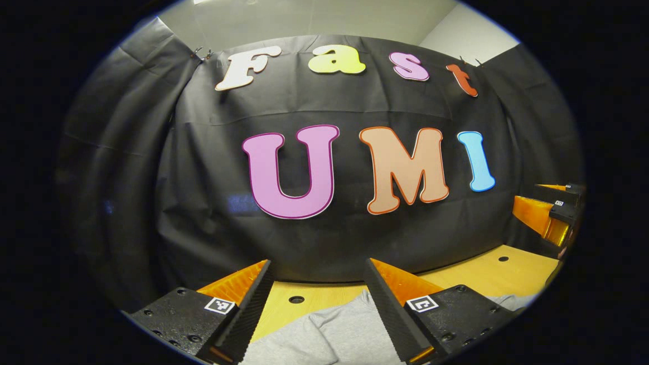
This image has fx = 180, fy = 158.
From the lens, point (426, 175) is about 53.6 centimeters away.
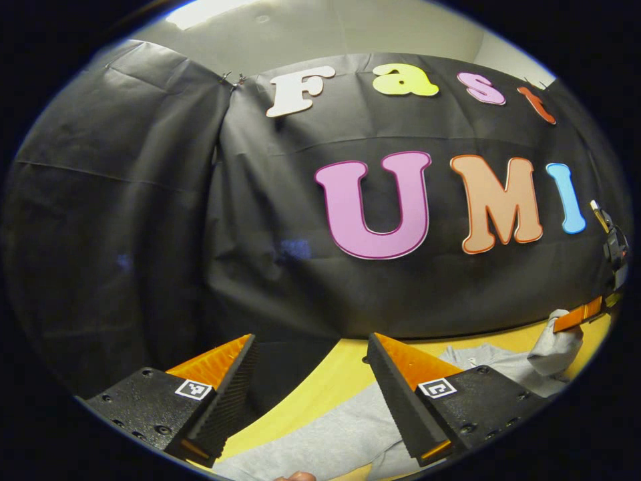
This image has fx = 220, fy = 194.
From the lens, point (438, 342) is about 51.4 centimeters away.
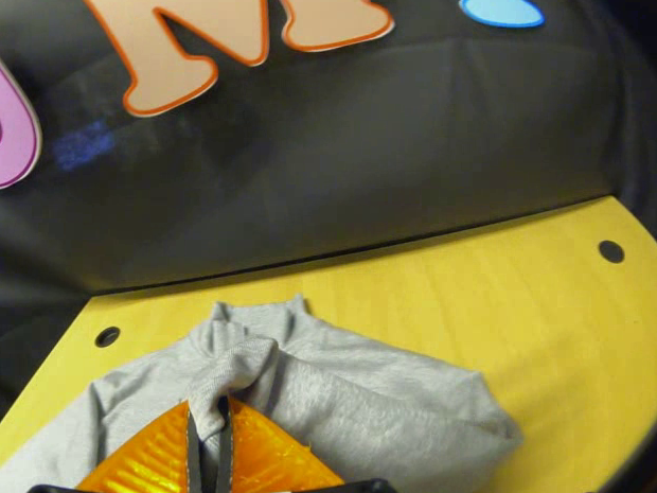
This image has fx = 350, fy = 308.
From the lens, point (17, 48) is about 23.5 centimeters away.
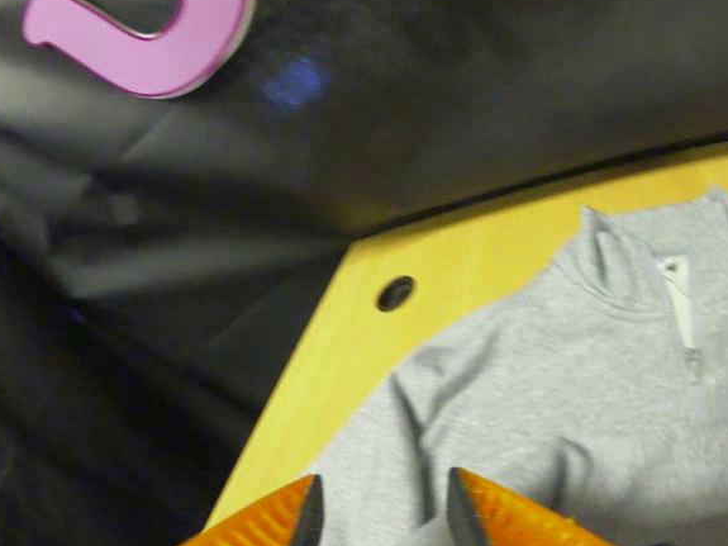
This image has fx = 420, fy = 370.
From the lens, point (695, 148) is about 30.1 centimeters away.
